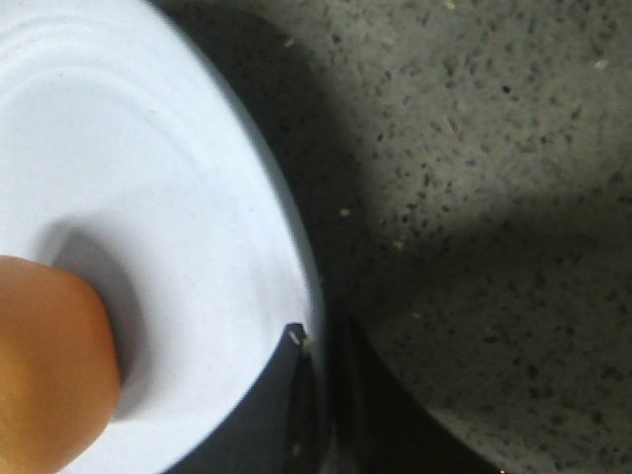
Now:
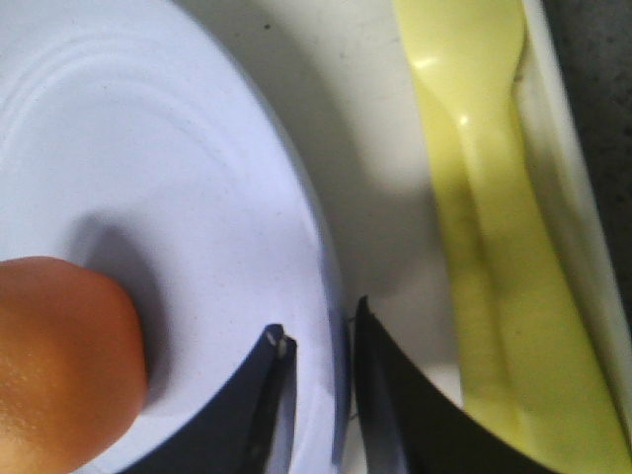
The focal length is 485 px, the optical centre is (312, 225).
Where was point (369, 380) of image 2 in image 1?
on the gripper
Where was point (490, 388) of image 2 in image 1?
out of view
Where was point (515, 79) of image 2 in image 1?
out of view
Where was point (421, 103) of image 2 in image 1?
out of view
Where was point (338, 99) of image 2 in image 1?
out of view
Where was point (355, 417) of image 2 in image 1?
out of view
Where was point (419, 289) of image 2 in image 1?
out of view
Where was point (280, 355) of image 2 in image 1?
on the gripper
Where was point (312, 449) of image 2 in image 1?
out of view
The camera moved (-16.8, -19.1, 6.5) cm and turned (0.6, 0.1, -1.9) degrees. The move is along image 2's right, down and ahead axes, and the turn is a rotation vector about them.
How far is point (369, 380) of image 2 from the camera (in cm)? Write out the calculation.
Same point in image 1: it moves with the camera, so can't triangulate
Depth by eye ≈ 10.5 cm
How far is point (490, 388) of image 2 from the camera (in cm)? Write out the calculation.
Same point in image 1: out of view, so can't triangulate
Depth by eye ≈ 11.4 cm
